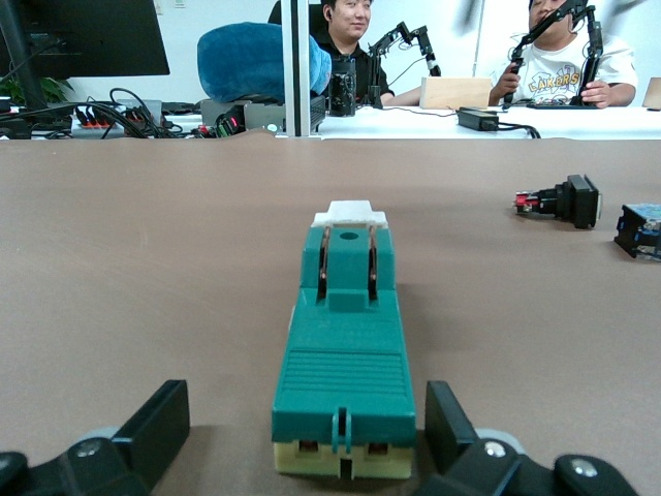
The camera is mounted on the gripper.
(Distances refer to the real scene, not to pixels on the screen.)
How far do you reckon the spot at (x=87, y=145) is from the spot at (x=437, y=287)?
Just about 655 mm.
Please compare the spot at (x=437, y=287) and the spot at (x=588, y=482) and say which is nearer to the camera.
That would be the spot at (x=588, y=482).
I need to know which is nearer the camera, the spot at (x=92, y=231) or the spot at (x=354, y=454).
Closer: the spot at (x=354, y=454)
